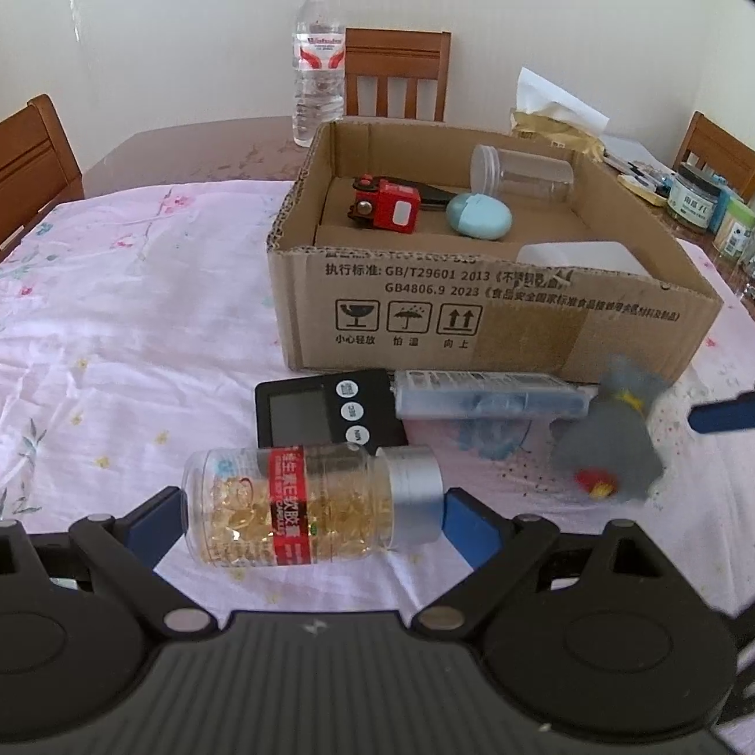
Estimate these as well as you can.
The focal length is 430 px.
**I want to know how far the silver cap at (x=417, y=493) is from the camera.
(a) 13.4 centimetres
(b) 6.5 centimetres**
a

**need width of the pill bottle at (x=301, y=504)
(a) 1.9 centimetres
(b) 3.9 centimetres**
b

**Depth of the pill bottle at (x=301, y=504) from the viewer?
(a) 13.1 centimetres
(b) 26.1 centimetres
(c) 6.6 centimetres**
a

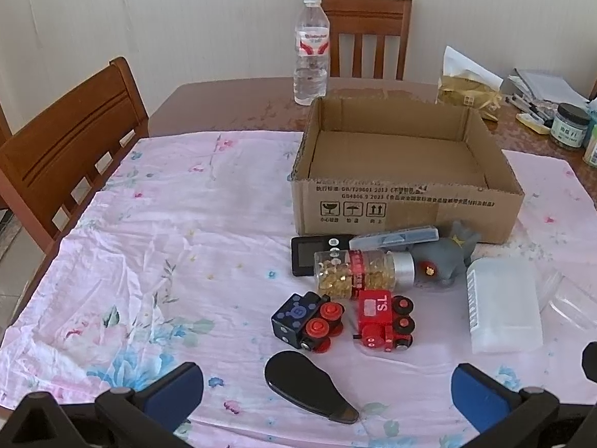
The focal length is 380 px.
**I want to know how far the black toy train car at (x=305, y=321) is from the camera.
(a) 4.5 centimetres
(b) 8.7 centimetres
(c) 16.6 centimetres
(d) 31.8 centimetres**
d

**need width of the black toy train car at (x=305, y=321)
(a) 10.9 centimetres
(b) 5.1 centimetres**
b

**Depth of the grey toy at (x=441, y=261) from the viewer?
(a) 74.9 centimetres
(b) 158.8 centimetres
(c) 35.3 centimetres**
c

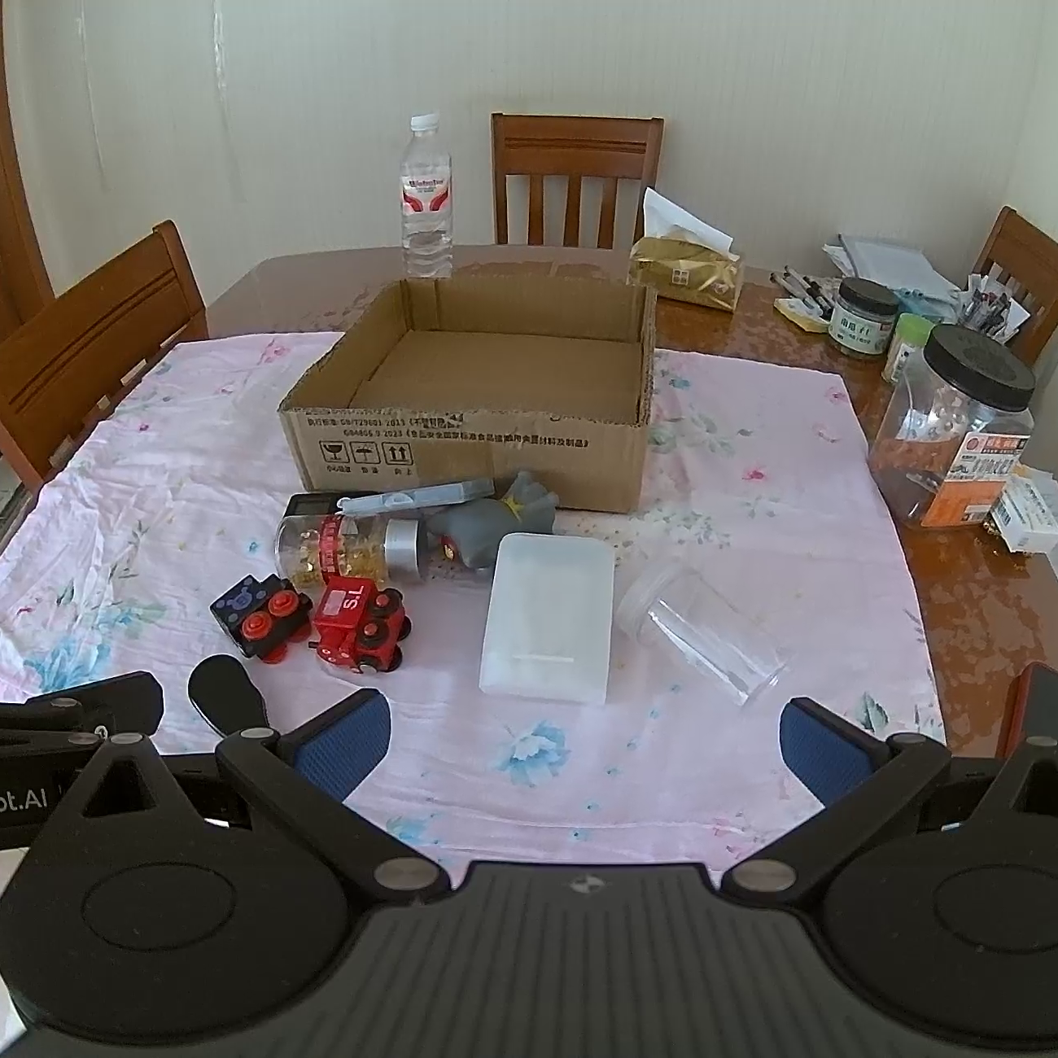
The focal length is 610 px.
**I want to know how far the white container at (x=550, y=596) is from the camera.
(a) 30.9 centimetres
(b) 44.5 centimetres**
a

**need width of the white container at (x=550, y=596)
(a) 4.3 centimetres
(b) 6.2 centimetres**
b

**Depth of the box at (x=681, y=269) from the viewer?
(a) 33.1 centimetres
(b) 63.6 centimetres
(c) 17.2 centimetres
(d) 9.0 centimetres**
b

